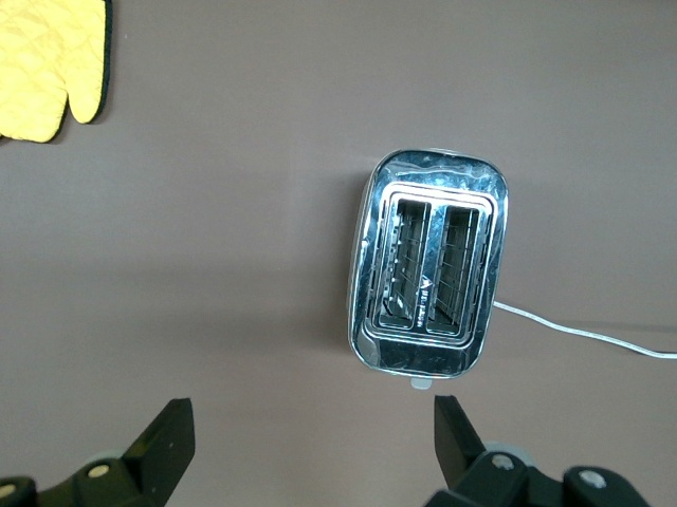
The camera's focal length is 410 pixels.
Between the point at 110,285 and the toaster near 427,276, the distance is 19.0 in.
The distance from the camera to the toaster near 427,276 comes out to 17.3 in.
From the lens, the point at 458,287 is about 18.6 in away.
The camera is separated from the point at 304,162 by 23.9 in.
